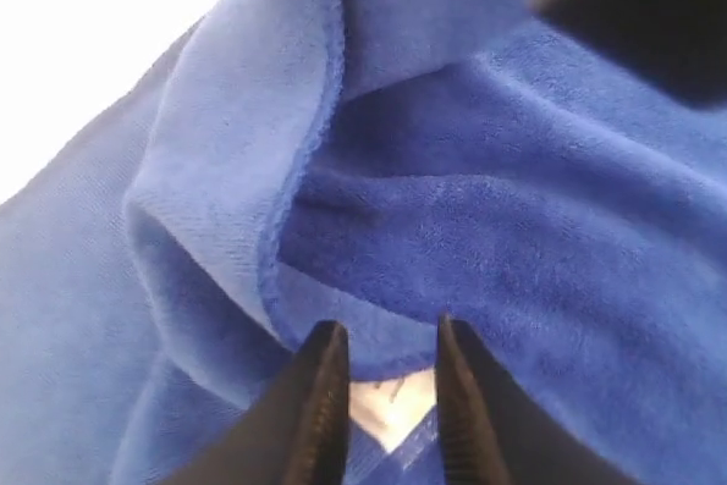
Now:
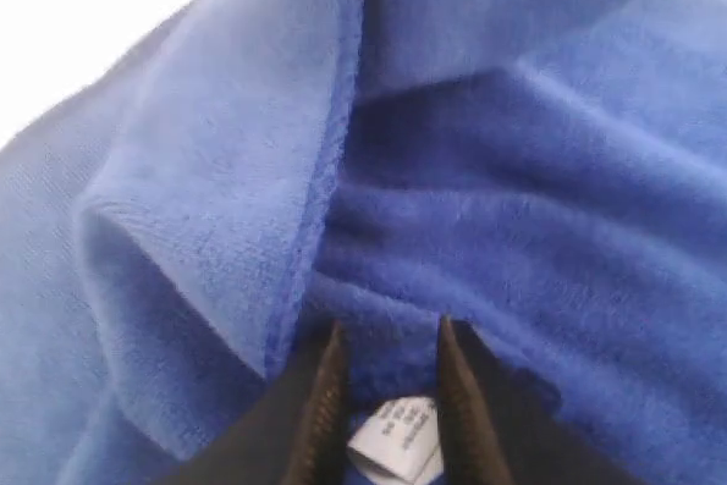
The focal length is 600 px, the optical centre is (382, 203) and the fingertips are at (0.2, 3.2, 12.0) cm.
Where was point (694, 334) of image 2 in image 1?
[624, 284]
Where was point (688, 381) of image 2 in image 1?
[617, 321]
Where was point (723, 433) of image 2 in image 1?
[645, 361]
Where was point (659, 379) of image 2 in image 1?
[595, 321]
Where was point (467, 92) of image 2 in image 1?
[438, 90]
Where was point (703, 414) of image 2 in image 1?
[629, 347]
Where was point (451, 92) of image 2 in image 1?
[425, 91]
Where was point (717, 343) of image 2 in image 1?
[642, 291]
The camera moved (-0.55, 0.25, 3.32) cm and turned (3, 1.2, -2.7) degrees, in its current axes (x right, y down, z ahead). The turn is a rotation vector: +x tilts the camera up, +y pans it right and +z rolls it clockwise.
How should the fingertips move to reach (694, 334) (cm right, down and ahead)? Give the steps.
Match in image 1: (624, 284)
Lens distortion: small
Without the rotation = (624, 284) rotated by (-3, -1.2, 2.7) degrees = (607, 327)
Disparity in x = 607 - 694 = -87 px
Pixels from centre = 607 - 382 = 225 px
Depth = (focal length * move right - pixels from centre * move ahead) / disparity = (600 * (-0.55) - 225 * 3.32) / (-87) = (-330 - 747) / (-87) = -1077 / (-87) = 12.4 cm
Right of the camera = (x - centre x) * depth / focal length = (694 - 382) * 12.4 / 600 = 6.4 cm
Down from the camera = (y - centre y) * depth / focal length = (334 - 203) * 12.4 / 600 = 2.7 cm
Offset = (right, down, depth) - fingertips = (6.4, 2.7, 12.4) - (0.2, 3.2, 12.0) = (6.2, -0.5, 0.4) cm
Between the fingers? no
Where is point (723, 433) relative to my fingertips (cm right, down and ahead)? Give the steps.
Match in image 1: (645, 361)
Lens distortion: small
Without the rotation = (645, 361) rotated by (-3, -1.2, 2.7) degrees = (626, 406)
Disparity in x = 626 - 723 = -97 px
Pixels from centre = 626 - 382 = 244 px
Depth = (focal length * move right - pixels from centre * move ahead) / disparity = (600 * (-0.55) - 244 * 3.32) / (-97) = (-330 - 810.08) / (-97) = -1140.08 / (-97) = 11.8 cm
Right of the camera = (x - centre x) * depth / focal length = (723 - 382) * 11.8 / 600 = 6.7 cm
Down from the camera = (y - centre y) * depth / focal length = (433 - 203) * 11.8 / 600 = 4.5 cm
Offset = (right, down, depth) - fingertips = (6.7, 4.5, 11.8) - (0.2, 3.2, 12.0) = (6.5, 1.3, -0.2) cm
Between the fingers? no
